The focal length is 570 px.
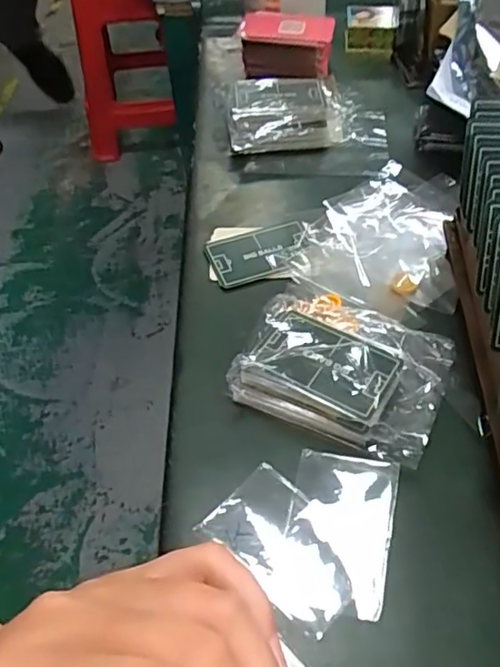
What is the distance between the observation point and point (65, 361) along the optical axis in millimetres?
1383

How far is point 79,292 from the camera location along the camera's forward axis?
1.557 metres

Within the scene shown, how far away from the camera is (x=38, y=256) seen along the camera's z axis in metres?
1.628

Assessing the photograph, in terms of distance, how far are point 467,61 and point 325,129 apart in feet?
0.529

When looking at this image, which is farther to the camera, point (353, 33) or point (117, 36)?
point (117, 36)

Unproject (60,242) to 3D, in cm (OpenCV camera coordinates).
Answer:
(-51.7, -23.8, 164.0)

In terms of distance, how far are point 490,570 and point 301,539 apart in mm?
102

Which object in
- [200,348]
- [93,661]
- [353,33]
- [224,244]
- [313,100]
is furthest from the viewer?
[353,33]

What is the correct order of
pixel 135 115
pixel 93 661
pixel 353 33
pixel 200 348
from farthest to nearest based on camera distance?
pixel 135 115, pixel 353 33, pixel 200 348, pixel 93 661

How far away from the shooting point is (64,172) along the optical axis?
1.967 m

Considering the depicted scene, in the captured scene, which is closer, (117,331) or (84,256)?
(117,331)

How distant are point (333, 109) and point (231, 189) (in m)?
0.127

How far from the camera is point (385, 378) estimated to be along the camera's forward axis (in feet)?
1.111

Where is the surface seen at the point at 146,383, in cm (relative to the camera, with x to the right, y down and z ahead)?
(-23.0, 12.2, 130.3)

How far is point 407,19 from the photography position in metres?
0.639

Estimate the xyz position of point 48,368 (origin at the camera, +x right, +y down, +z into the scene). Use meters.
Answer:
(-0.469, 0.093, 1.376)

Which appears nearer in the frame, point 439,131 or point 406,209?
point 406,209

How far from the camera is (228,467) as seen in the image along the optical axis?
1.097 ft

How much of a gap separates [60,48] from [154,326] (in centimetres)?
178.2

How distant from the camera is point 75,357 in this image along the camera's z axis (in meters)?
1.393

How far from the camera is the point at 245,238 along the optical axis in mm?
468

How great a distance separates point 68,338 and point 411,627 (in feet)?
4.151

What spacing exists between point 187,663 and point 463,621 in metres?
0.199
